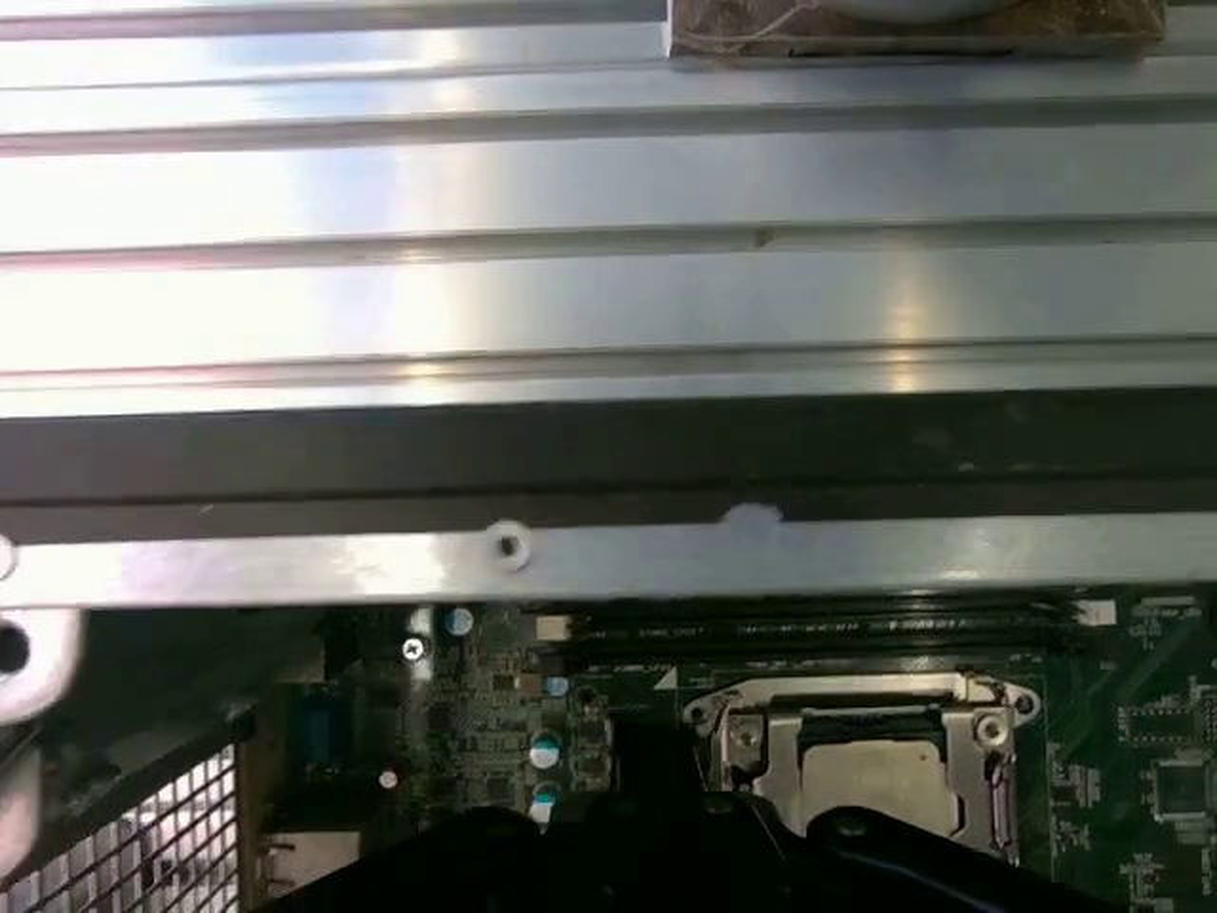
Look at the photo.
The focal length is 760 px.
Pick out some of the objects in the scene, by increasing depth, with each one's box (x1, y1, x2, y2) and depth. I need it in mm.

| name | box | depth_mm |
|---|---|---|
| metal mesh grille | [0, 748, 240, 913] | 156 |
| green computer motherboard | [295, 592, 1217, 913] | 217 |

